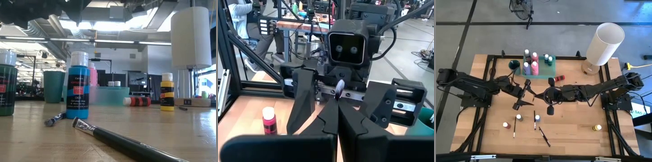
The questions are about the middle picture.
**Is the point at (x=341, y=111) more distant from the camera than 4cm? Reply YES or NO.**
YES

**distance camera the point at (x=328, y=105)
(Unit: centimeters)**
about 9.1cm

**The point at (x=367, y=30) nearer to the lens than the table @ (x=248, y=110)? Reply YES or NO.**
YES

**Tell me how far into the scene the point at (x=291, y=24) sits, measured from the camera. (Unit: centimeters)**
about 161.4cm

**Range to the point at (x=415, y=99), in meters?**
about 0.168m

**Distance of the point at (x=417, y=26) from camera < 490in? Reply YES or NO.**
YES

